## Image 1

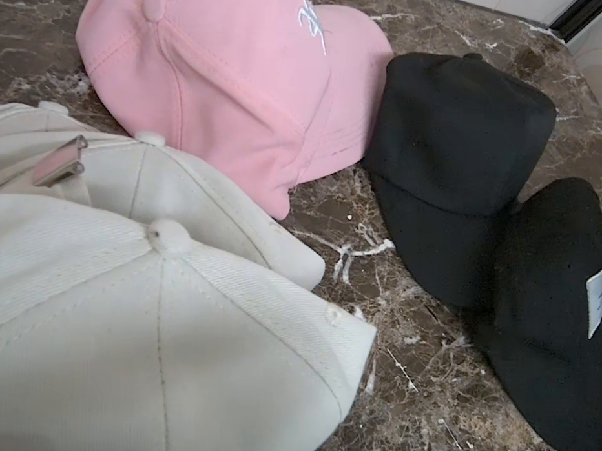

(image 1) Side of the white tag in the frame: right.
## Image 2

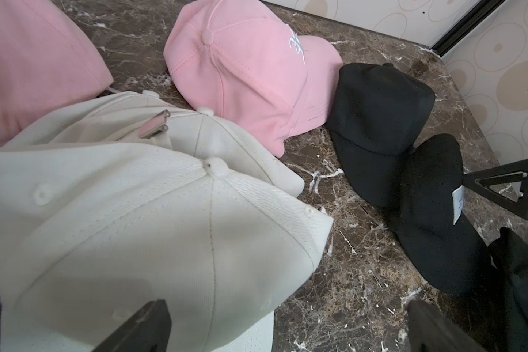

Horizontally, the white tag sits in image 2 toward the right.
